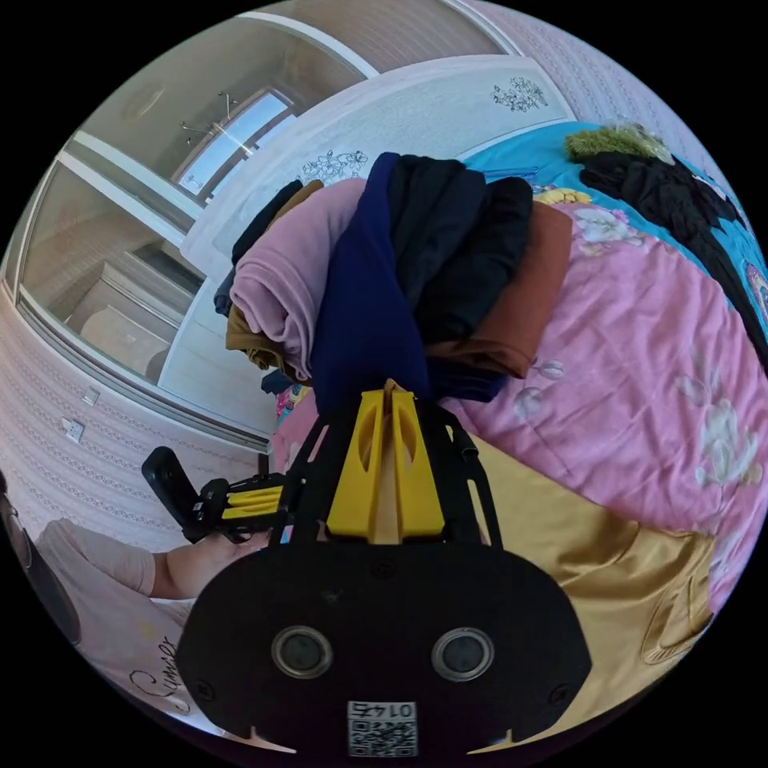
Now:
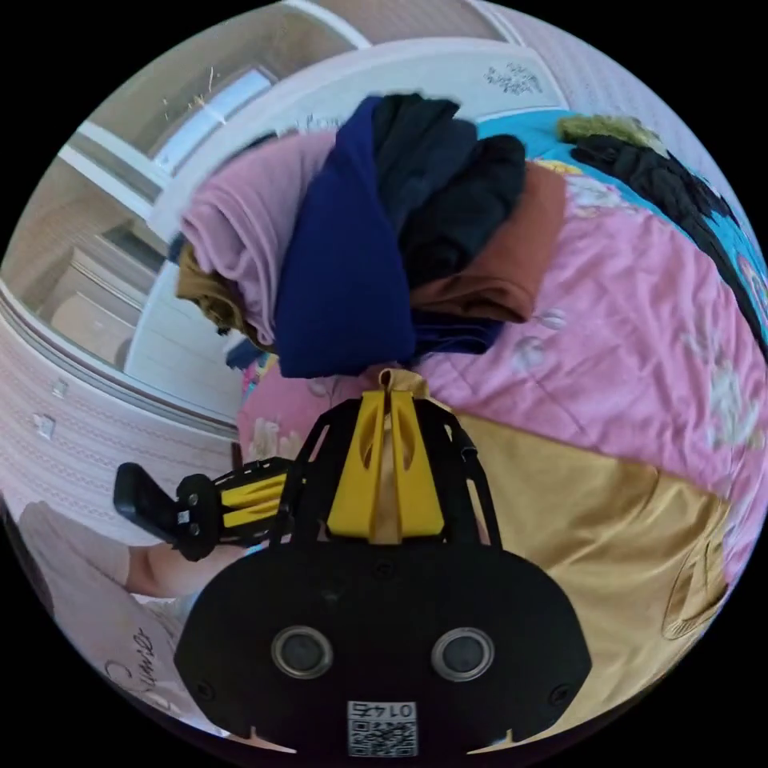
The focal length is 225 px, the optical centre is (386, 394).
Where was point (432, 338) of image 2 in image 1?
[446, 384]
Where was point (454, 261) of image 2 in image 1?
[461, 332]
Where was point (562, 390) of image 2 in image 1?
[555, 437]
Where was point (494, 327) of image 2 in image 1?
[499, 380]
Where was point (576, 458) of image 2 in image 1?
[561, 495]
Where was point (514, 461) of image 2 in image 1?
[508, 495]
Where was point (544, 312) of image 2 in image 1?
[544, 363]
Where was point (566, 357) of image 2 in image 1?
[561, 406]
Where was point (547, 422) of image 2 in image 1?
[540, 462]
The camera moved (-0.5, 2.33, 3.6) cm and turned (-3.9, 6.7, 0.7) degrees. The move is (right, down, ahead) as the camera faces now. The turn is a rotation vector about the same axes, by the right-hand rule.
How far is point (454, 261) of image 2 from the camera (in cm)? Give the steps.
Same point in image 1: (461, 332)
Lens distortion: too large to triangulate
Estimated depth ≈ 11.5 cm
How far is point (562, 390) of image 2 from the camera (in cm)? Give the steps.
Same point in image 1: (555, 437)
Lens distortion: too large to triangulate
Estimated depth ≈ 12.2 cm
